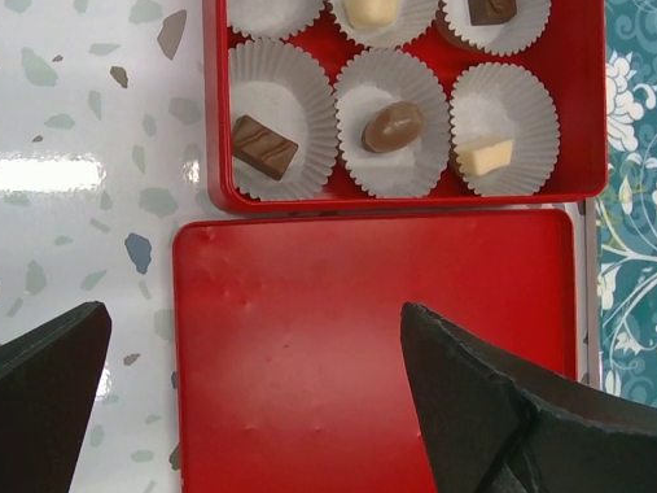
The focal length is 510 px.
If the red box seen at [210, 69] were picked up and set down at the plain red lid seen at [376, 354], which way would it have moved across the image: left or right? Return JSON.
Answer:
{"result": "right"}
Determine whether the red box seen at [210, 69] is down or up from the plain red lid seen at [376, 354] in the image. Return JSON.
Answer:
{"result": "up"}
